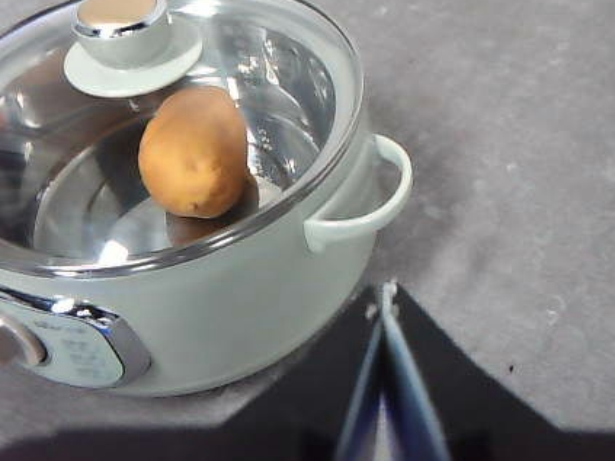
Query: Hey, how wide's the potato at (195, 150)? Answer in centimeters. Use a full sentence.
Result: The real width of the potato at (195, 150) is roughly 6.3 cm.
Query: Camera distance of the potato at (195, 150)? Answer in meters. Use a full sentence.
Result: Relative to the camera, the potato at (195, 150) sits at a depth of 0.383 m.
